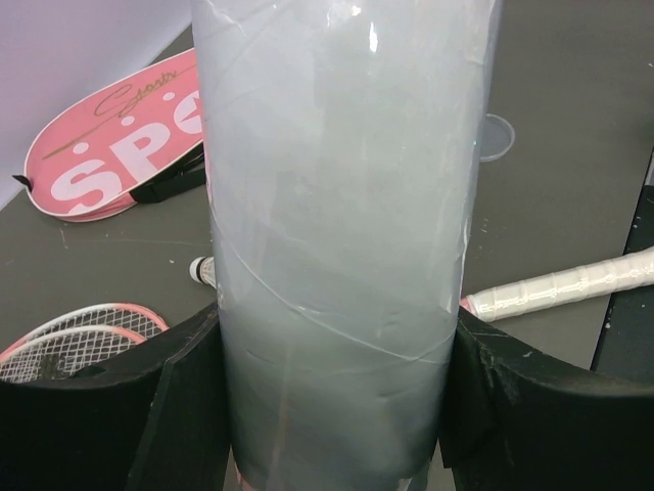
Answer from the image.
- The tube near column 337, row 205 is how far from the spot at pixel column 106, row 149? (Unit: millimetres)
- 560 millimetres
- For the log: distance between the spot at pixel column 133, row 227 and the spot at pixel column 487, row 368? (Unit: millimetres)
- 480 millimetres
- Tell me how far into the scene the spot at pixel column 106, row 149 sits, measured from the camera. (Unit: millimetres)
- 528 millimetres
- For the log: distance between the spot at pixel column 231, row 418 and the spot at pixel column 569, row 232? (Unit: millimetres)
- 359 millimetres
